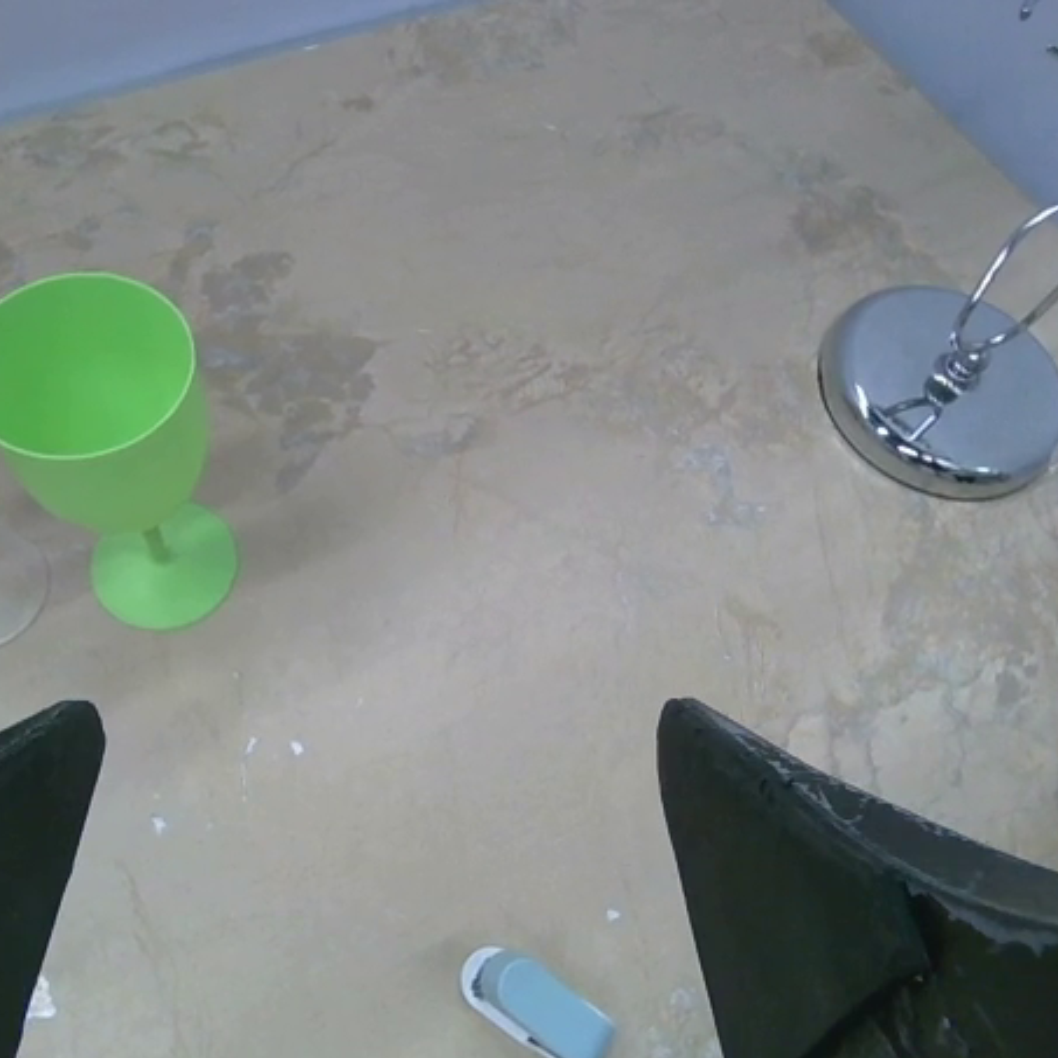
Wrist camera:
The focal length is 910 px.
Turn this picture through a half turn: is the green cup then on the left or right of it?

right

Imagine arms parked at each side of the frame. Which arm, right or left, would need to stretch more to reach the green cup?

right

